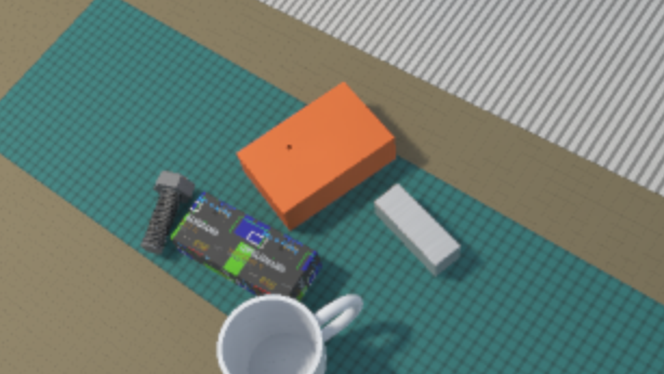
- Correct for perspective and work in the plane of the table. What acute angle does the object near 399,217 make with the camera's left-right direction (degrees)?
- ~51°
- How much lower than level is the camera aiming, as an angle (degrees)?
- ~62°
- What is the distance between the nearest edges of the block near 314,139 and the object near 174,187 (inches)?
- ~1.7 inches
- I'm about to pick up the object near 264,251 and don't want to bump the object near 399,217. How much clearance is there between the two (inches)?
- ~2.5 inches
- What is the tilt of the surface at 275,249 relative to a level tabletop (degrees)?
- ~0°
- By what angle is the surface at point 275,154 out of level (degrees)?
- ~1°
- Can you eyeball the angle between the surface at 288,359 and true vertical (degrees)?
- ~90°
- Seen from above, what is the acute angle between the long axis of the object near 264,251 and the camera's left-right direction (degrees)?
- ~32°
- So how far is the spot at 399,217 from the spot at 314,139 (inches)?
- ~3.9 inches
